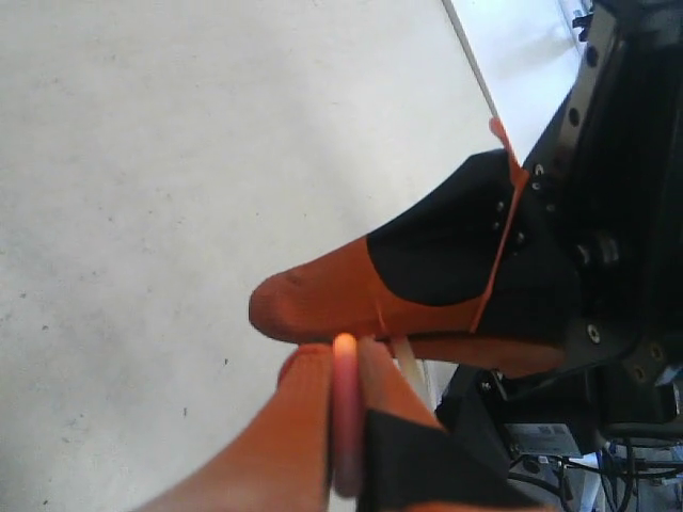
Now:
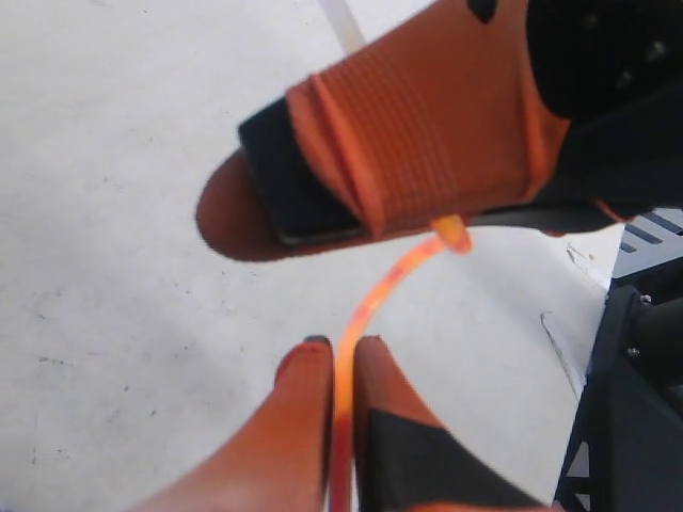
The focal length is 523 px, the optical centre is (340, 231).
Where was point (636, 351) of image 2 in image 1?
[487, 386]
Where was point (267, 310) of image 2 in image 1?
[189, 260]
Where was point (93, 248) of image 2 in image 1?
[37, 146]
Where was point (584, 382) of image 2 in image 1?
[440, 404]
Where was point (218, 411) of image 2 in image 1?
[118, 339]
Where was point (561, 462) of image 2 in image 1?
hidden
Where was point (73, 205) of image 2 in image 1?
[28, 97]
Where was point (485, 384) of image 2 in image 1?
hidden
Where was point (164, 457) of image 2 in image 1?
[55, 367]
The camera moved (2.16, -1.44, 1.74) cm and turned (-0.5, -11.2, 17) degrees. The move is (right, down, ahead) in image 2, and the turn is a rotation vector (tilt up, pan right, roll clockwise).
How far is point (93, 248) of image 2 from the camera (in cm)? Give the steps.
Match in image 1: (37, 146)
Lens distortion: small
Without the rotation = (37, 146) rotated by (0.5, 11.2, -17) degrees = (149, 219)
Disparity in x = 149 - 93 = 56 px
Pixels from centre = 149 - 340 = -191 px
Depth = (focal length × move right - pixels from centre × move ahead) / disparity = (523 × 2.16 - (-191) × 1.74) / 56 = (1129.68 - (-332.34)) / 56 = 1462.02 / 56 = 26.1 cm
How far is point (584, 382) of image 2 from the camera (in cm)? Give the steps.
Match in image 1: (440, 404)
Lens distortion: small
Without the rotation = (440, 404) rotated by (0.5, 11.2, -17) degrees = (600, 356)
Disparity in y = 356 - 382 = -26 px
Pixels from centre = 356 - 231 = 125 px
Depth = (focal length × move down - pixels from centre × move ahead) / disparity = (523 × (-1.44) - 125 × 1.74) / (-26) = (-753.12 - 217.5) / (-26) = -970.62 / (-26) = 37.3 cm
